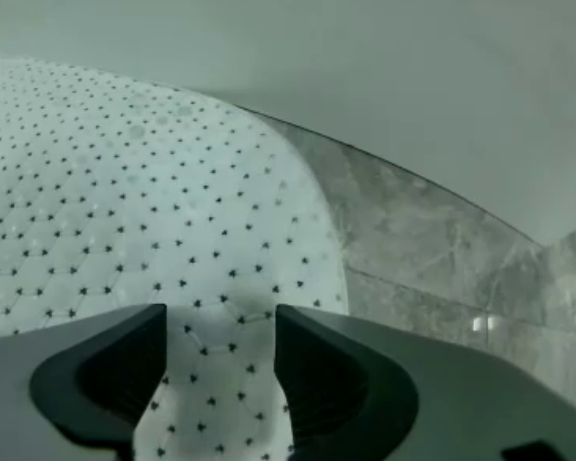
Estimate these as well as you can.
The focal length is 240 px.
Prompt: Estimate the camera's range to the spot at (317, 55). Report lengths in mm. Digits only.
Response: 166

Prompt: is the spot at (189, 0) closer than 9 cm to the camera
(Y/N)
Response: N

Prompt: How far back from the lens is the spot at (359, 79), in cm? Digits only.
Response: 18.2

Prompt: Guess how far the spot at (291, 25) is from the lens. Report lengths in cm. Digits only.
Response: 14.5

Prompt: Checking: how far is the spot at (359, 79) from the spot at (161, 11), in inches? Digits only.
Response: 7.0

